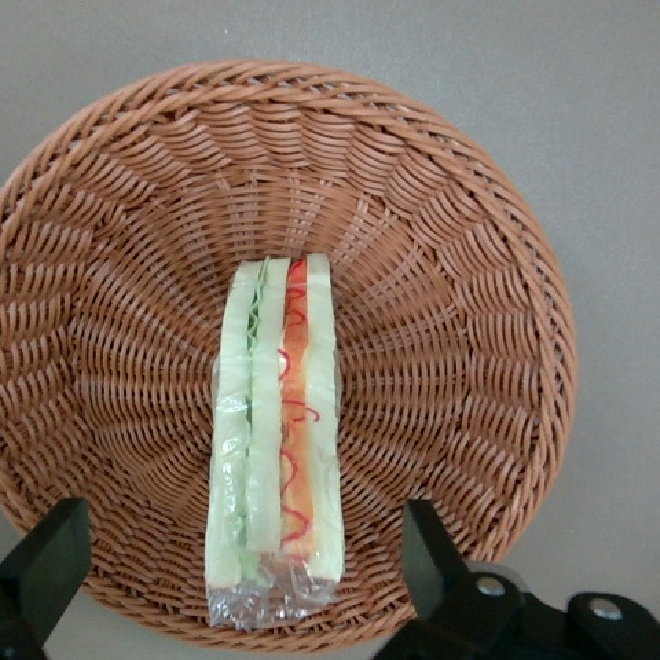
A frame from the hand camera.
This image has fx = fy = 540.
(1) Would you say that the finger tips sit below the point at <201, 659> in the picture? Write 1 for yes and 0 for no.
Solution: 0.
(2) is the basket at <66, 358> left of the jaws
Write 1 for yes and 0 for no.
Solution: 1
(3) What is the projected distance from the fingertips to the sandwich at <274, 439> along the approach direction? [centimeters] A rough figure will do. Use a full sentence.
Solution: Only counting the approach direction, the sandwich at <274, 439> is forward of the fingertip plane by 4 cm.
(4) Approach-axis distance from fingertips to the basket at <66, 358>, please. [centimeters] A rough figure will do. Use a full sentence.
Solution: To be level with the basket at <66, 358>, the gripper must still advance 14 cm.
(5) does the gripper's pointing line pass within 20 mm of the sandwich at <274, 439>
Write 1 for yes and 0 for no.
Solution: 1
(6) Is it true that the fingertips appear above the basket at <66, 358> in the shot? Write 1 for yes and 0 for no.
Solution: 0.
